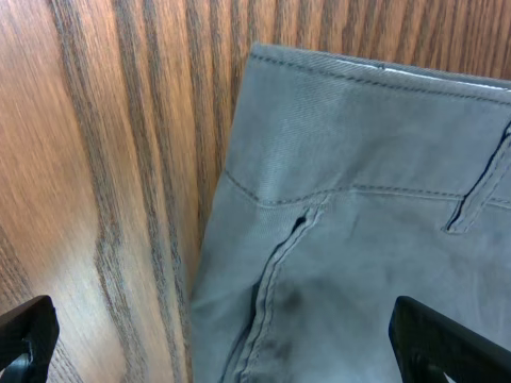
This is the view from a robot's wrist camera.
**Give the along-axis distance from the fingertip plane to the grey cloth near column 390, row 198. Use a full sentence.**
Depth-wise, along the approach, the grey cloth lies in front of the fingers by 4 centimeters.

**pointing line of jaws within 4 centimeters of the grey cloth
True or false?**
false

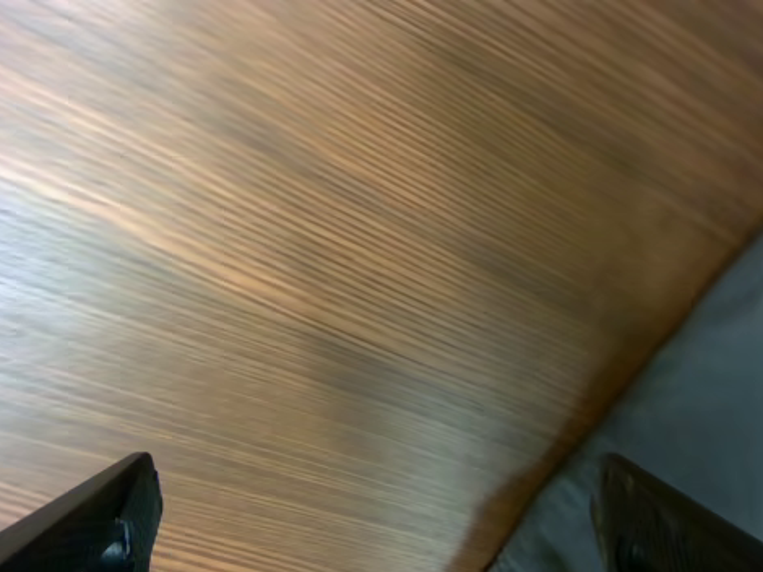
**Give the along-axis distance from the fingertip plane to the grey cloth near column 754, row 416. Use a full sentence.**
Depth-wise, along the approach, the grey cloth lies in front of the fingers by 10 centimeters.

